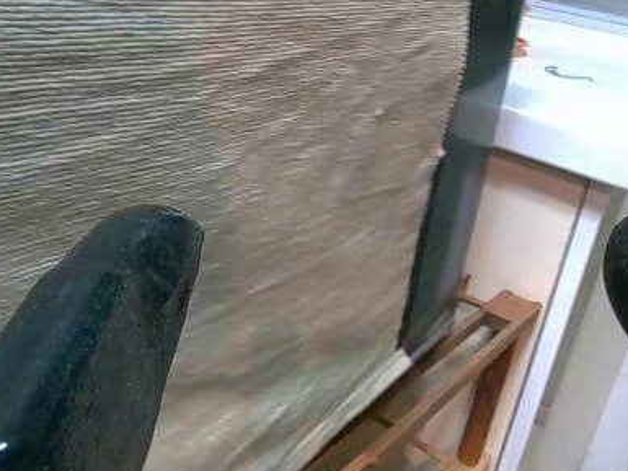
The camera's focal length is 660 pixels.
how far away is the cloth at (155, 48) from the camera in this shot
17.6 centimetres
how far away is the spot at pixel (405, 325) from the camera in this shot
39.1 centimetres
how far away is the spot at pixel (230, 452) from the camera in this shot
27.2 centimetres
how far away is the spot at pixel (157, 272) from the camera in this shot
8.6 centimetres
how far away is the spot at pixel (377, 281) from the camera in this shot
33.4 centimetres
how far away is the spot at pixel (90, 276) from the camera in this shot
7.5 centimetres
In this picture, how far from the camera is the spot at pixel (273, 427)?
29.4 centimetres
